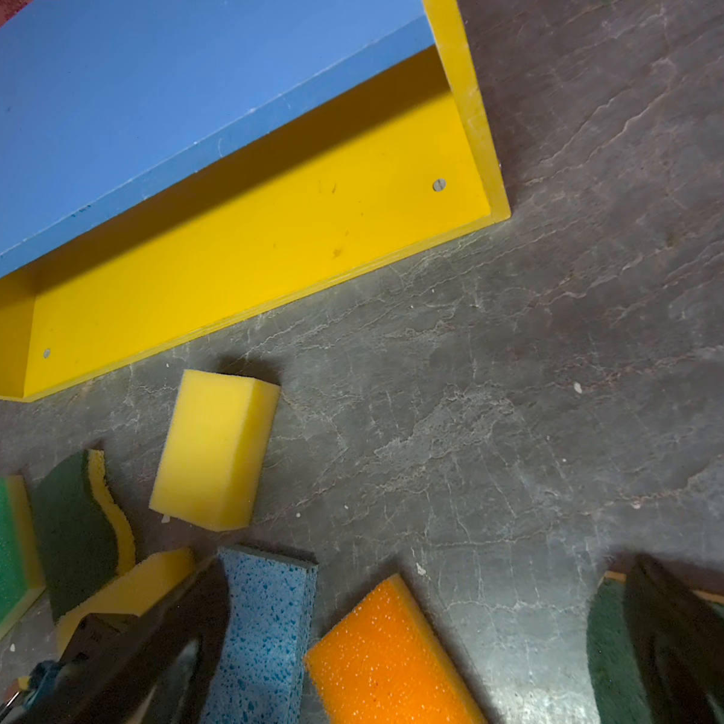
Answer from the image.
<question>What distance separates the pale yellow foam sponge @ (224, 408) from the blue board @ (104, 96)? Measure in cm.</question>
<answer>18.4 cm.</answer>
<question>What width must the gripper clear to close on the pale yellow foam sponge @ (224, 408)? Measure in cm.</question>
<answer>7.4 cm.</answer>
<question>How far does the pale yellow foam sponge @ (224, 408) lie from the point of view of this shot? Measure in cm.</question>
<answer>29.1 cm.</answer>
